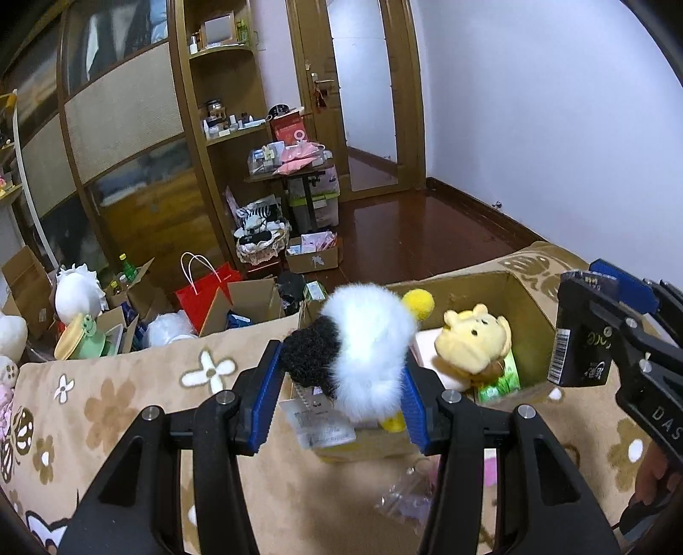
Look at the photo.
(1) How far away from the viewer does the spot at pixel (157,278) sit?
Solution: Approximately 1.231 meters
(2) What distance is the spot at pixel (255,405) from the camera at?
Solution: Approximately 0.074 meters
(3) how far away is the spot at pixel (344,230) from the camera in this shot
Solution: Approximately 1.620 meters
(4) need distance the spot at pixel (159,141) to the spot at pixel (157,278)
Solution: Approximately 0.752 meters
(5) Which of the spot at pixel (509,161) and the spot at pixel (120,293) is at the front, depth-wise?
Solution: The spot at pixel (120,293)
